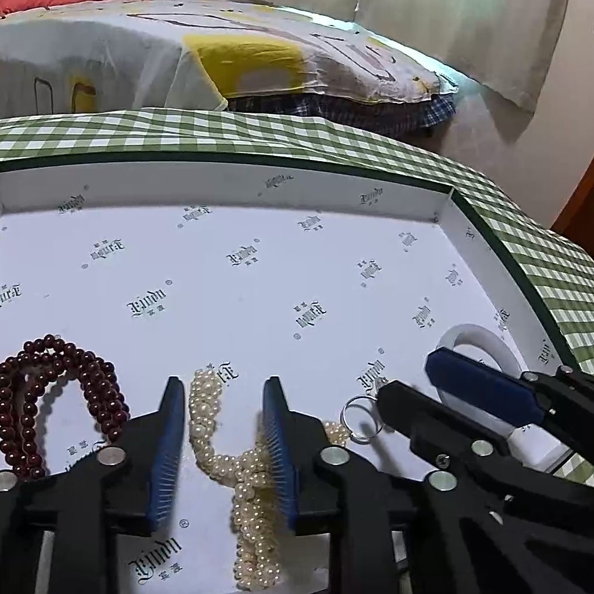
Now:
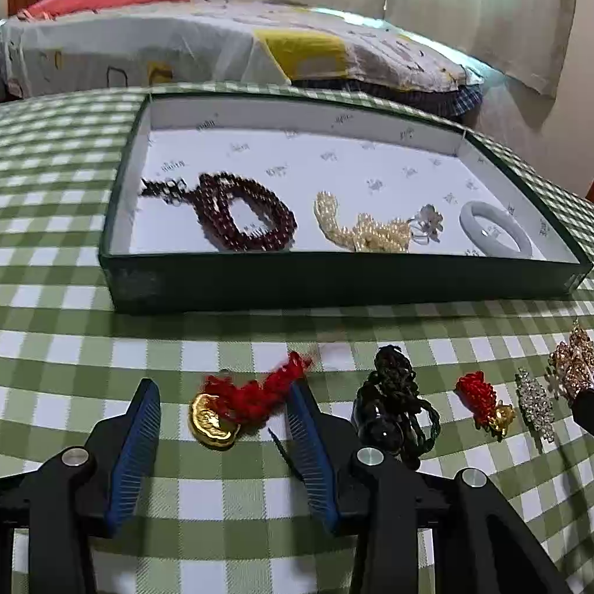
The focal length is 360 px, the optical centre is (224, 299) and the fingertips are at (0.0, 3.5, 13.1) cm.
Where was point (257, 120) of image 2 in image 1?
[146, 192]
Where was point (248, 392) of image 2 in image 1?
out of view
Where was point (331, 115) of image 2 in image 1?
[258, 177]
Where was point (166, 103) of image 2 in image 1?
[15, 176]
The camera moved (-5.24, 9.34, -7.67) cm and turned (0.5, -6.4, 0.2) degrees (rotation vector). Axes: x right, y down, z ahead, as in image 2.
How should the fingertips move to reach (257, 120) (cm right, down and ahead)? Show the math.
Same point in image 1: (146, 192)
Lens distortion: too large to triangulate
Estimated depth ~ 28.2 cm
Right of the camera ~ 2.8 cm
Down from the camera ~ -15.5 cm
Offset = (right, down, depth) - fingertips = (2.8, -15.5, 28.2) - (0.0, 3.5, 13.1) = (2.8, -19.0, 15.1) cm
Is that point where the fingertips would close? no
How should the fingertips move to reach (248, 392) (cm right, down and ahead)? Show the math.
Same point in image 1: out of view, so can't triangulate
Estimated depth ~ 12.2 cm
Right of the camera = (x - centre x) * depth / focal length = (248 - 224) * 12.2 / 360 = 0.8 cm
Down from the camera = (y - centre y) * depth / focal length = (392 - 299) * 12.2 / 360 = 3.2 cm
Offset = (right, down, depth) - fingertips = (0.8, 3.2, 12.2) - (0.0, 3.5, 13.1) = (0.8, -0.3, -0.9) cm
Is that point where the fingertips would close? yes
